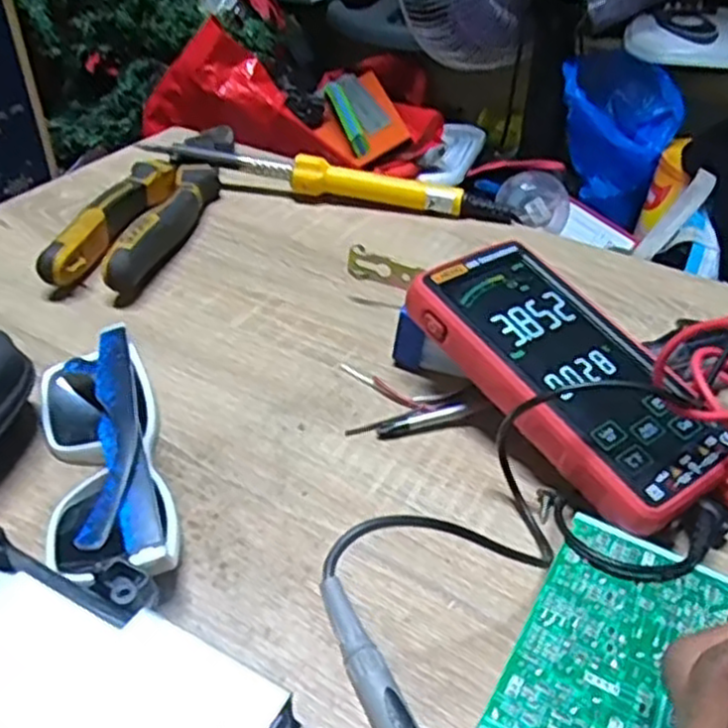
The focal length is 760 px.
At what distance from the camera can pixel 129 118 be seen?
1043 mm

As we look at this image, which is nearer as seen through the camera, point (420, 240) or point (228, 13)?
point (420, 240)

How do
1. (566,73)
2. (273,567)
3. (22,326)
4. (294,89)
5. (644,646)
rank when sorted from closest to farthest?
(644,646)
(273,567)
(22,326)
(566,73)
(294,89)

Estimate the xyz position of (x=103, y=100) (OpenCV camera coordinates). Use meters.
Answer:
(-0.363, -0.367, 1.056)

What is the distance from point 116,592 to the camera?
24.5 cm

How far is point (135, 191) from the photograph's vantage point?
0.499 metres

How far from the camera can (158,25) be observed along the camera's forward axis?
1029 millimetres

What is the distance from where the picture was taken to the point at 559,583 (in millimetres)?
265

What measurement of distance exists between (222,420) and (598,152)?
901mm

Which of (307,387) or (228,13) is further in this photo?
(228,13)

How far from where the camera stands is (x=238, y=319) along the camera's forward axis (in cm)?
41.8

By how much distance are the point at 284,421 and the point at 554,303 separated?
5.47 inches

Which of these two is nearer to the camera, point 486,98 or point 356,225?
point 356,225

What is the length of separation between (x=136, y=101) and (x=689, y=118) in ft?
2.650

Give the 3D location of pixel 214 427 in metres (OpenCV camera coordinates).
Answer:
(-0.070, 0.030, 0.353)

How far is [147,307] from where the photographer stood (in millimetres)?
426

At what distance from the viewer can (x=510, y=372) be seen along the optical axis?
318mm

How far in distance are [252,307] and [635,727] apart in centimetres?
28.6

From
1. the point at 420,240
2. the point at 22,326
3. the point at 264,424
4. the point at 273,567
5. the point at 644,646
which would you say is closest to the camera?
the point at 644,646

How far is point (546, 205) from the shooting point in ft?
3.085

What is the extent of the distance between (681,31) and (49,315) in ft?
3.410

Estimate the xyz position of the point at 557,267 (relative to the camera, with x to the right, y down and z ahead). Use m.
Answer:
(0.119, -0.059, 0.465)

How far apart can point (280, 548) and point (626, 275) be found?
0.279 meters
